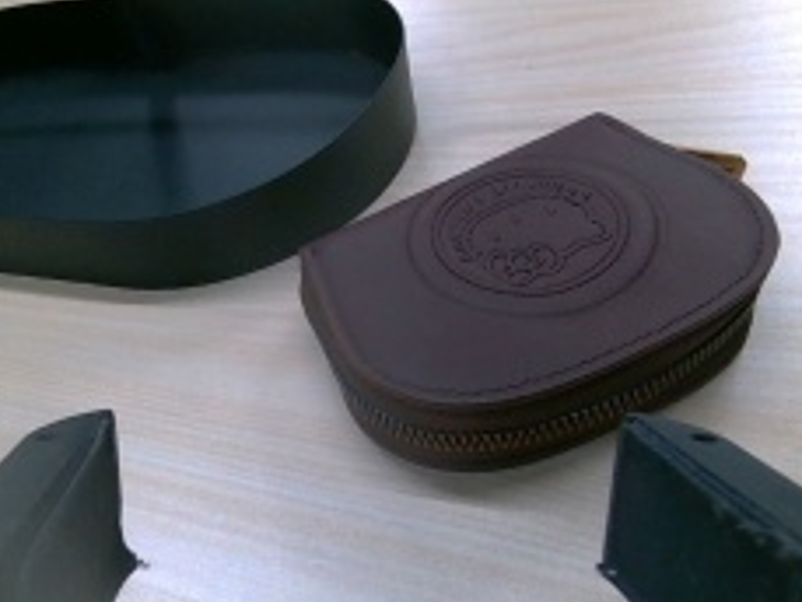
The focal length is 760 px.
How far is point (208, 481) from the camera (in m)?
0.20
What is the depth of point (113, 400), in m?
0.23
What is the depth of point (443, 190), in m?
0.21
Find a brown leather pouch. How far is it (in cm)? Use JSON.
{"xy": [527, 302], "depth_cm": 17.6}
